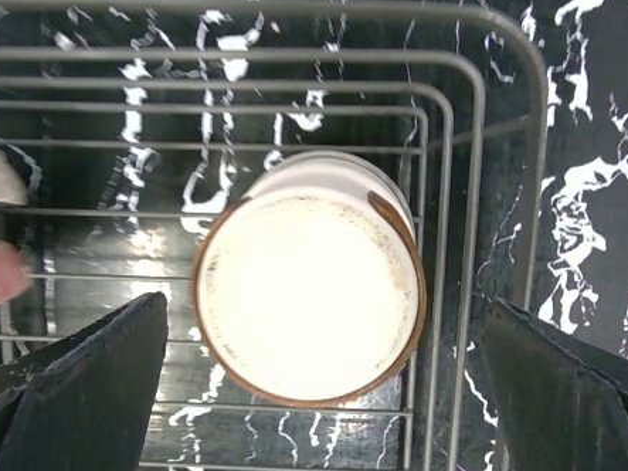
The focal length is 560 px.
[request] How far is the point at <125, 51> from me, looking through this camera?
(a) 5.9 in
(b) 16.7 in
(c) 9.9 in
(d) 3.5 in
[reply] (c)
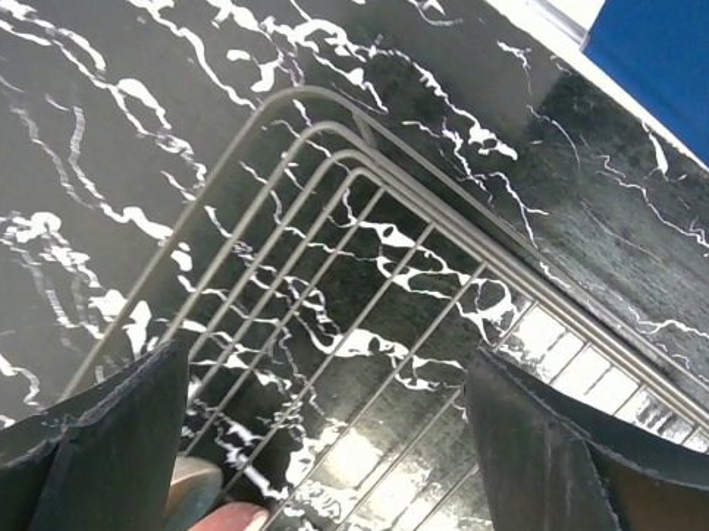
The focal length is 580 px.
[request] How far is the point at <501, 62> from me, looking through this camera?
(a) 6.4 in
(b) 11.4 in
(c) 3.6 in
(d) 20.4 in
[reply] (b)
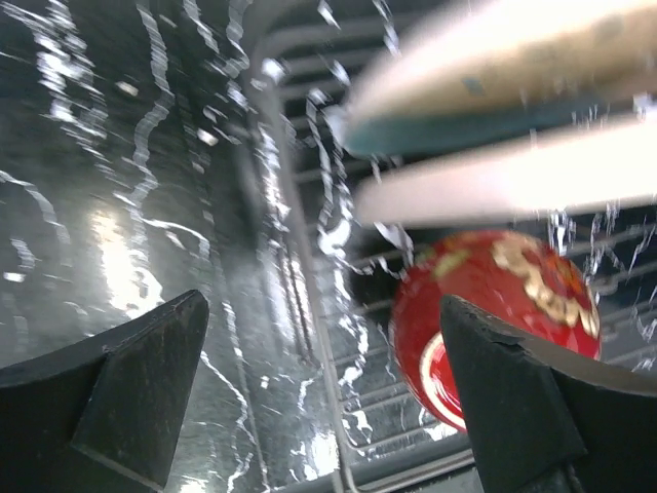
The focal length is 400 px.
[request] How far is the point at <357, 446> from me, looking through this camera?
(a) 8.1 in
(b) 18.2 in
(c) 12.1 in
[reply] (c)
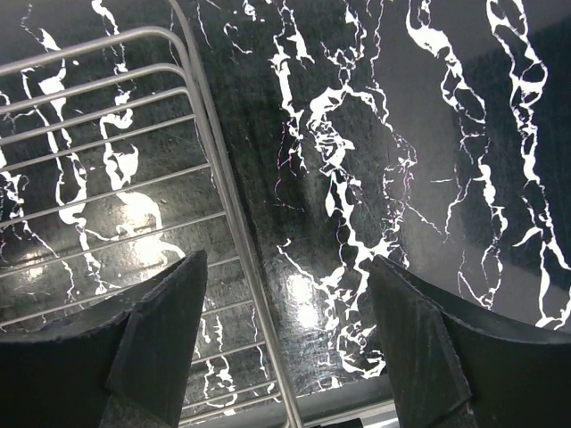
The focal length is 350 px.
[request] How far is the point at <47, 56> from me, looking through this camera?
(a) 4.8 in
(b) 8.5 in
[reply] (b)
